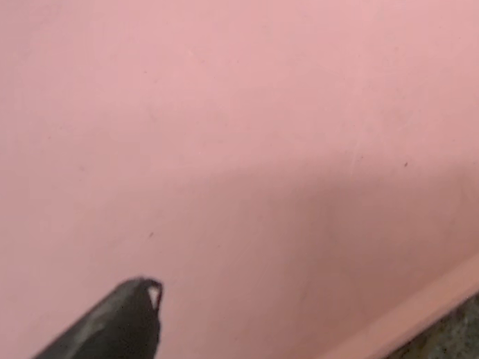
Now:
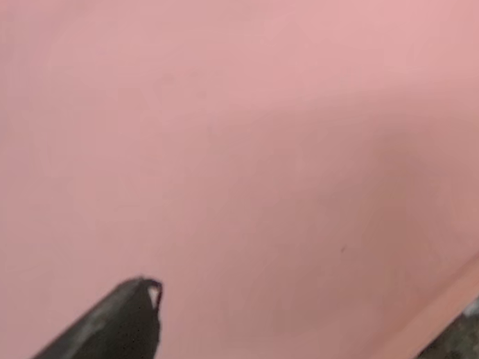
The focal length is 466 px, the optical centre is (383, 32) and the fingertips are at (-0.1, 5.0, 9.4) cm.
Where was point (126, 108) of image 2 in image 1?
out of view
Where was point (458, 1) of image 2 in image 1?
out of view
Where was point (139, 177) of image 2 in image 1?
[190, 67]
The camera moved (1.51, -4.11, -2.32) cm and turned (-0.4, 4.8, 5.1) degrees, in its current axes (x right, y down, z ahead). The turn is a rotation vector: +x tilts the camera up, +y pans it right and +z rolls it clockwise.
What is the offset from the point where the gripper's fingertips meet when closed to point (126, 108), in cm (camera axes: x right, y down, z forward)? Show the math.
In image 1: out of view, so can't triangulate
Depth by eye ≈ 22.9 cm
Right of the camera ≈ -12.7 cm
Down from the camera ≈ 3.5 cm
From the fingertips = (right, down, depth) − fingertips = (-12.7, 3.5, 22.9) − (-0.1, 5.0, 9.4) = (-12.6, -1.5, 13.5) cm
Between the fingers? no
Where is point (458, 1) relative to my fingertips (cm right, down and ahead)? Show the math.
In image 1: out of view, so can't triangulate
Depth by eye ≈ 28.8 cm
Right of the camera = (x − centre x) × depth ÷ focal length = (458 − 383) × 28.8 ÷ 466 = 4.6 cm
Down from the camera = (y − centre y) × depth ÷ focal length = (1 − 32) × 28.8 ÷ 466 = -1.9 cm
From the fingertips = (right, down, depth) − fingertips = (4.6, -1.9, 28.8) − (-0.1, 5.0, 9.4) = (4.7, -6.9, 19.4) cm
Between the fingers? no
